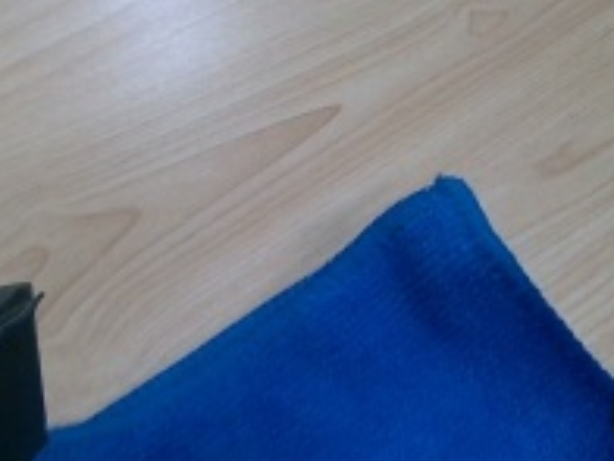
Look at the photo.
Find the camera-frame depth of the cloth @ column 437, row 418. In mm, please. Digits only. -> 152
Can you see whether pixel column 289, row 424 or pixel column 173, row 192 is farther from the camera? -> pixel column 173, row 192
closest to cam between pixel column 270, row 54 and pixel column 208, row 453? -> pixel column 208, row 453
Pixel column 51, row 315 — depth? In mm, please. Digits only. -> 155
